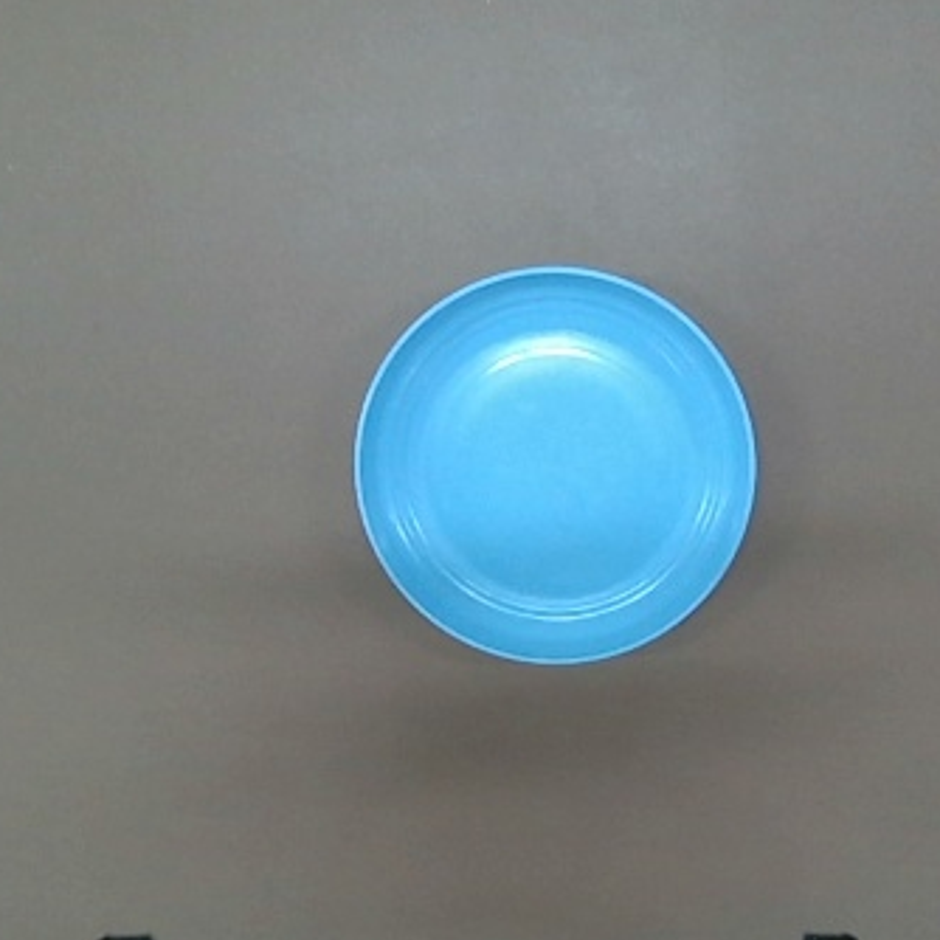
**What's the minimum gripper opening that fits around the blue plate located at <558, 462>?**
20 cm

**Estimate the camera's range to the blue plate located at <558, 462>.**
55 cm

